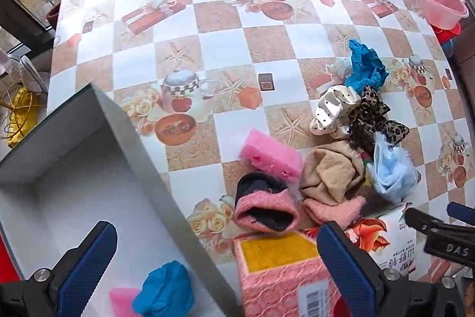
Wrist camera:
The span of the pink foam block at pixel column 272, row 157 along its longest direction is 7cm.
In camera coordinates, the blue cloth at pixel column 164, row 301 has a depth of 21cm.
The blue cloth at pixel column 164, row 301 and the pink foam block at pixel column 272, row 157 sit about 19cm from each other.
